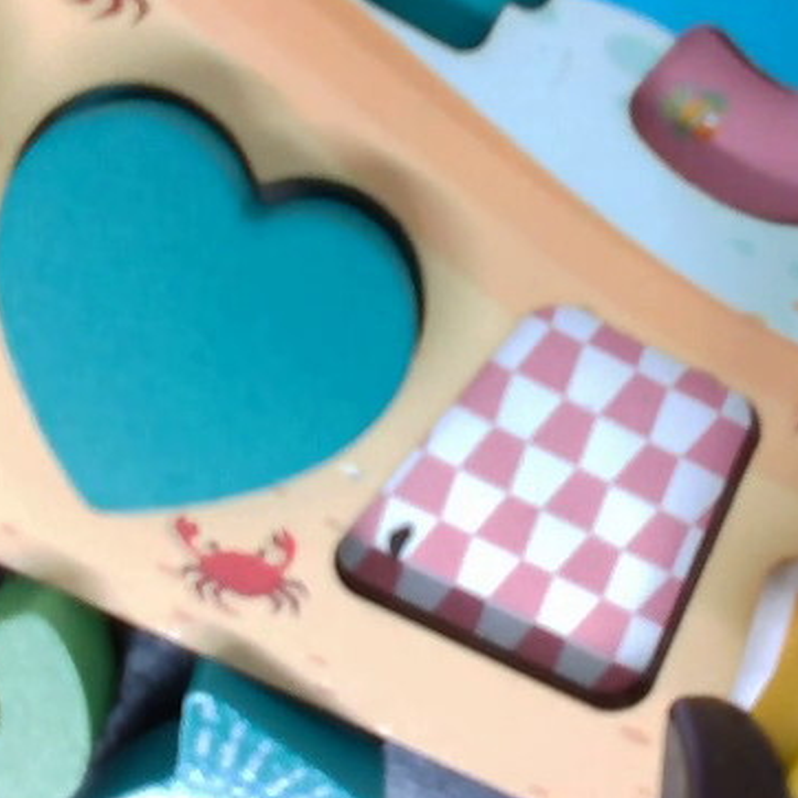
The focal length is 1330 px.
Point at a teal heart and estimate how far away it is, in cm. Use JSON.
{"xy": [210, 329], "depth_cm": 11.4}
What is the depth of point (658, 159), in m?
0.116
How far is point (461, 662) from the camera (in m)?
0.133
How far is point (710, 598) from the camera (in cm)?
13.0
